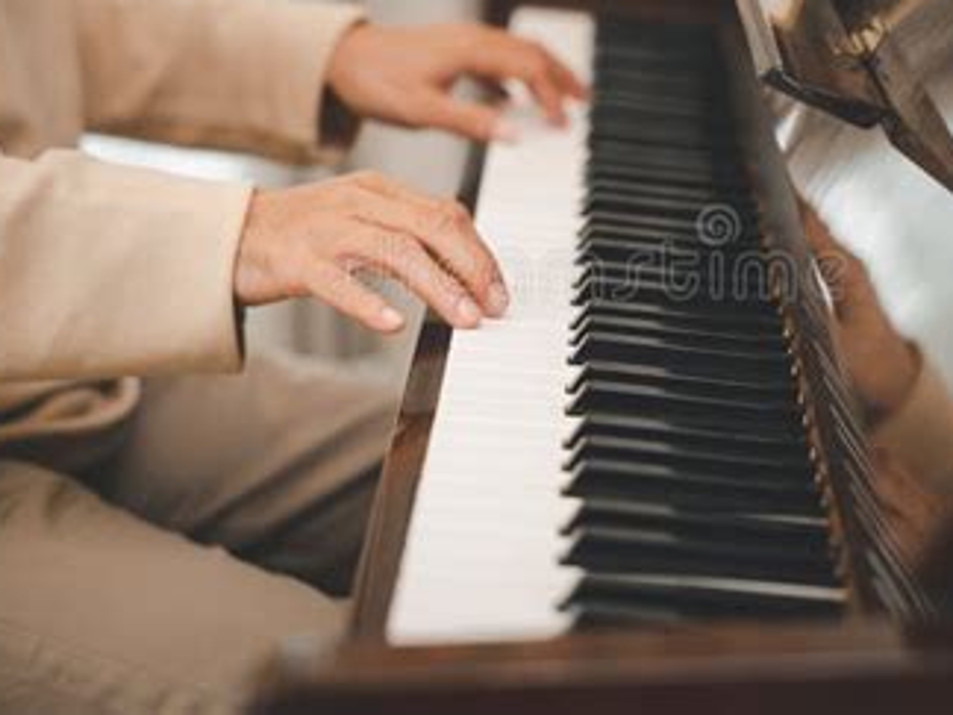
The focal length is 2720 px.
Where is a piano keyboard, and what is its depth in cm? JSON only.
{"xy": [619, 381], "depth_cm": 232.6}
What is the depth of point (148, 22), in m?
3.23
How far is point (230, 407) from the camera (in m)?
2.99
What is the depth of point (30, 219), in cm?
246.3
